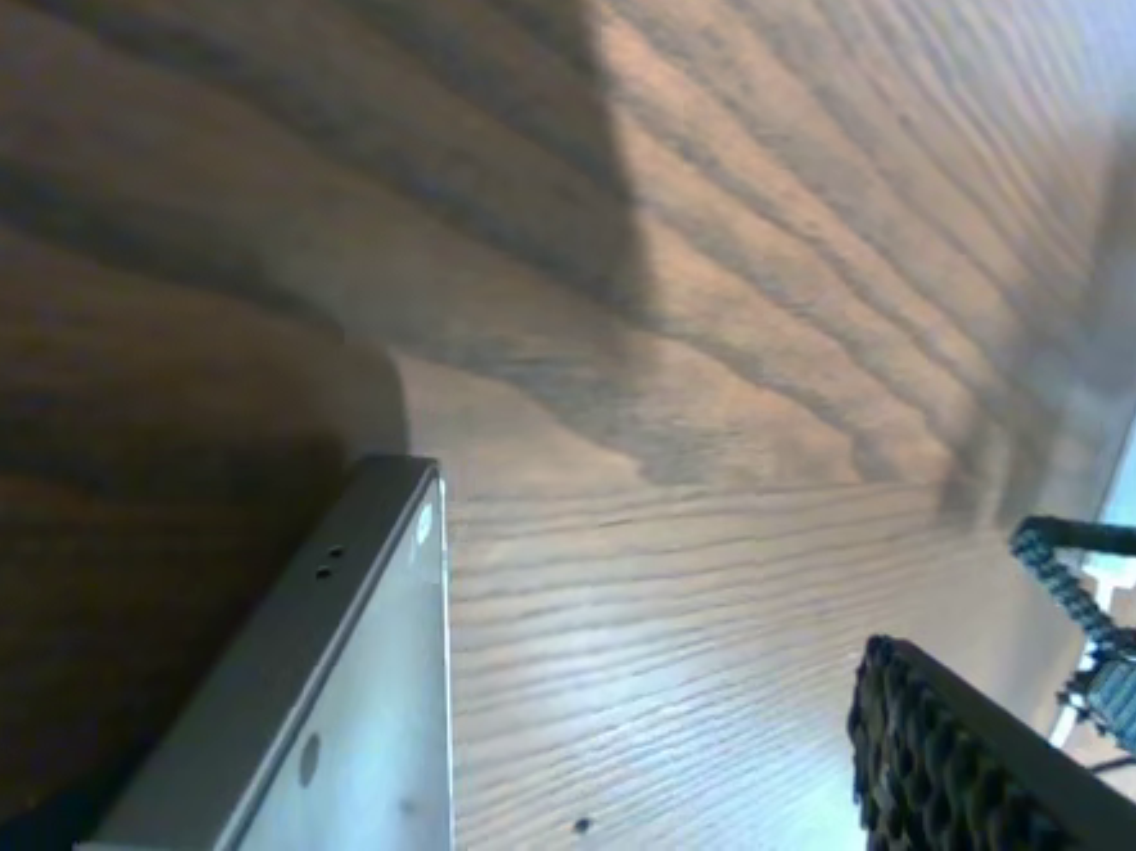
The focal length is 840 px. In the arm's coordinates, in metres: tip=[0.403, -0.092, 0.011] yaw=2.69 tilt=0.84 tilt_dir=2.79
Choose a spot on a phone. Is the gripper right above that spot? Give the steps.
Phone: pixel (358, 672)
Where the gripper would land: (444, 589)
Gap right in the image ≈ -0.027 m
Gap up in the image ≈ 0.016 m, ignoring height (the point only appears below the landing spot because of the viewpoint)
Image right, in the arm's axes = (cos(yaw), sin(yaw)) = (cos(2.69), sin(2.69)) = (-0.900, 0.436)
Image up, in the arm's axes = (-sin(yaw), cos(yaw)) = (-0.436, -0.900)
Move = gap right · image right + gap up · image up = -0.027 · (-0.900, 0.436) + 0.016 · (-0.436, -0.900) = (0.017, -0.026) m
Goal = tip + move = (0.403, -0.092) + (0.017, -0.026) = (0.420, -0.118) m
Length of the move = √(0.017² + (-0.026)²) = 0.031 m
Lined up (within 0.02 m)? 0.031 ≥ 0.02, so no
